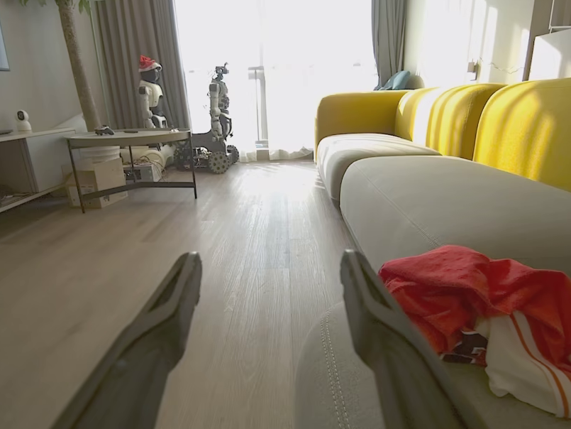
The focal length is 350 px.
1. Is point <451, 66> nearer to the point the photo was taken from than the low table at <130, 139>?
No.
